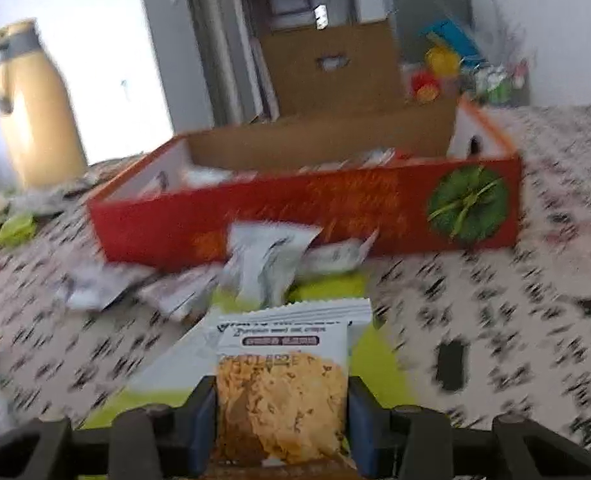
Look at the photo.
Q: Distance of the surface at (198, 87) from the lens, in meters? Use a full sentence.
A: From where the picture was taken, the surface at (198, 87) is about 3.423 m away.
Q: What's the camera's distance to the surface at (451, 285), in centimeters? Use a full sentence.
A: The distance between the lens and the surface at (451, 285) is 29.3 cm.
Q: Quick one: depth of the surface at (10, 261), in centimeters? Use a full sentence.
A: Seen from the camera, the surface at (10, 261) lies at a depth of 47.9 cm.
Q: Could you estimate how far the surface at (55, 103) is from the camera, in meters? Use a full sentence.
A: Measured from the camera, the surface at (55, 103) is 0.727 m away.
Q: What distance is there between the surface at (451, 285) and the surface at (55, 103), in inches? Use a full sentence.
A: The distance separating the surface at (451, 285) and the surface at (55, 103) is roughly 28.3 in.
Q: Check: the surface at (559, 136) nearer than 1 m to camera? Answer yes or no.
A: Yes.
